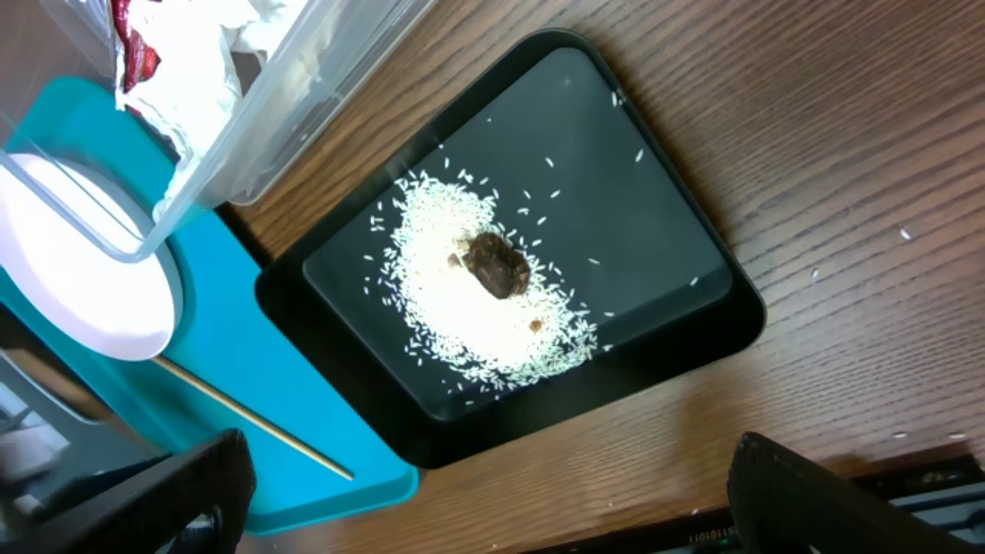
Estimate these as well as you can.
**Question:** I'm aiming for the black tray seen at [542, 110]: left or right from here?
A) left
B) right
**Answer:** B) right

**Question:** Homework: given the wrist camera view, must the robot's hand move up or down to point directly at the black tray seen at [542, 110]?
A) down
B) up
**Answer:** B) up

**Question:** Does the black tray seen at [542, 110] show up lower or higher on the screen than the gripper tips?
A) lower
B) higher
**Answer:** B) higher

